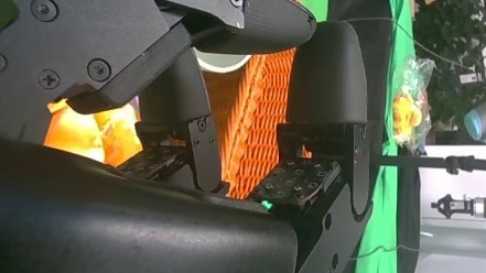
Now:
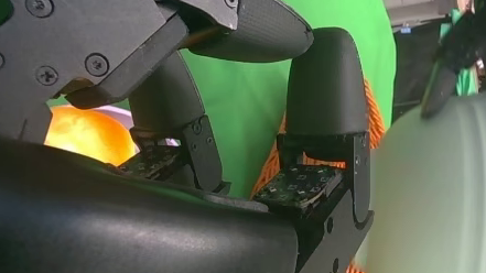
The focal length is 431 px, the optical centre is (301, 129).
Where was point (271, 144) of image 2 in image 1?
hidden
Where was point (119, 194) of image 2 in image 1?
on the gripper
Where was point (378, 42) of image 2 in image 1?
out of view
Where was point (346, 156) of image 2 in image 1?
moved
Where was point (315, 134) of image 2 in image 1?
moved
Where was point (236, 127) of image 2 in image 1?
hidden
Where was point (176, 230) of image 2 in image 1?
on the gripper
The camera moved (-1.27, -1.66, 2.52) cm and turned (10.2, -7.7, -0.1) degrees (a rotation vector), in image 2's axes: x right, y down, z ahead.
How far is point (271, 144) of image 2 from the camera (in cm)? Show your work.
Match in image 1: hidden, so can't triangulate
Depth ≈ 45.4 cm
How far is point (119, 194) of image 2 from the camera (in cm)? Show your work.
Match in image 1: it moves with the camera, so can't triangulate
Depth ≈ 7.4 cm
